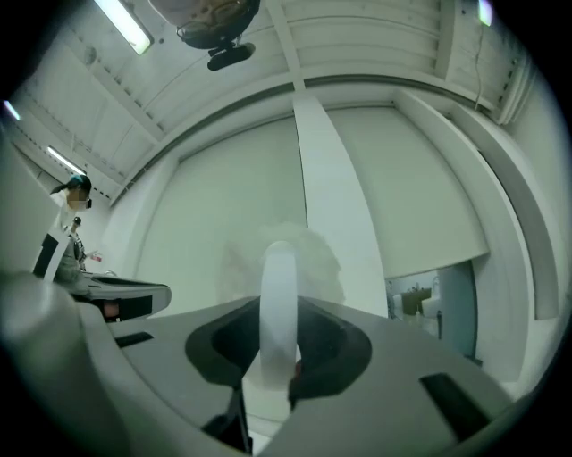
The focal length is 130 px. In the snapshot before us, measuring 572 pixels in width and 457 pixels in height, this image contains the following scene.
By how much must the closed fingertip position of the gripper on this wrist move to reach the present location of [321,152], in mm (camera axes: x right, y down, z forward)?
(155, -377, 413)

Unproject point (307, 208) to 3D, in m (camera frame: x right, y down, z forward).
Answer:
(0.072, -0.066, 0.445)

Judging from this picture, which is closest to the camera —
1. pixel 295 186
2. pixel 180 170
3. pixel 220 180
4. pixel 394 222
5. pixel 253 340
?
pixel 253 340

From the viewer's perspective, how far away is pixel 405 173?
0.54 meters

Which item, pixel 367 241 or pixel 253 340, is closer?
pixel 253 340

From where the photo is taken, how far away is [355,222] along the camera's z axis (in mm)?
383

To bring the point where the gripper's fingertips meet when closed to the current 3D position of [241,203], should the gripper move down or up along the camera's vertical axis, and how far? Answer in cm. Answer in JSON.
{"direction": "up", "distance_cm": 18.3}

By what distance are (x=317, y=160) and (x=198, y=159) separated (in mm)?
1112

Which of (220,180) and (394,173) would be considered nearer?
(394,173)

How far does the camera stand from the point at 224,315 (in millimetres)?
66

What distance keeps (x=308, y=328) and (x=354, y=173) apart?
20.07 inches

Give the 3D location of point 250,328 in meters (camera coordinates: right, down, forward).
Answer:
(-0.024, 0.069, 0.078)

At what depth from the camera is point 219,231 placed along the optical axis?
67.6 cm

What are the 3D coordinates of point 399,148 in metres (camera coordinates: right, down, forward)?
(0.668, -0.469, 0.585)

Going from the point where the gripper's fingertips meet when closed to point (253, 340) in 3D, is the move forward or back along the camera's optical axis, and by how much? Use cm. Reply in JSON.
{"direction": "back", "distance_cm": 2.7}

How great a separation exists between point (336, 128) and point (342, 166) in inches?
20.11

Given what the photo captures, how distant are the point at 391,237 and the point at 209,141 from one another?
4.973ft

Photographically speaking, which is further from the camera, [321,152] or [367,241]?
[321,152]

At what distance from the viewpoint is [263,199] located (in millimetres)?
672

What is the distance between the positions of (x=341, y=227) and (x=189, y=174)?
48.88 inches

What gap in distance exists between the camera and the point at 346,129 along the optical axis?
2.353 ft

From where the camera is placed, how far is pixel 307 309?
82mm

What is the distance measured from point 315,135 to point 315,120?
150 millimetres

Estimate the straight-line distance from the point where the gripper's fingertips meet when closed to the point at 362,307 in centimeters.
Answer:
31.0

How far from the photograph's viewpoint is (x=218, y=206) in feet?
2.42

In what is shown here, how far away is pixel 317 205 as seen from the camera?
0.44 m

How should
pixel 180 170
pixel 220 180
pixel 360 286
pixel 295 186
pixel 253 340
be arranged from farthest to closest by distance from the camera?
pixel 180 170
pixel 220 180
pixel 295 186
pixel 360 286
pixel 253 340
